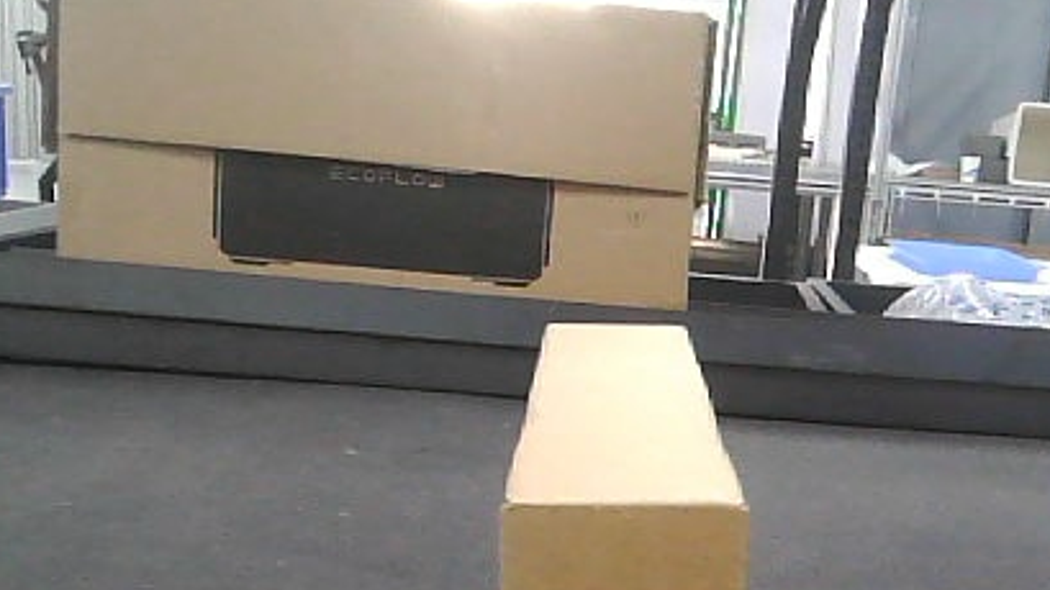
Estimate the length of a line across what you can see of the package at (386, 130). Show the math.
True size ≈ 47.7 cm
Opposite edges: (61, 102), (703, 159)
Size in the image = √((703 − 61)² + (159 − 102)²) = 645 px
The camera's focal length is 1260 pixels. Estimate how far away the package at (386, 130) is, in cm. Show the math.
Distance from the camera = focal length × true size ÷ size in the image = 1260 × 47.7 ÷ 645 = 93.2 cm
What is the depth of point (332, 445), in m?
0.82
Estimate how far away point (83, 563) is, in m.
0.61
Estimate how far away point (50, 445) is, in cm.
77.6
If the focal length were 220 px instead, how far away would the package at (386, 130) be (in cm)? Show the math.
Distance from the camera = focal length × true size ÷ size in the image = 220 × 47.7 ÷ 645 = 16.3 cm
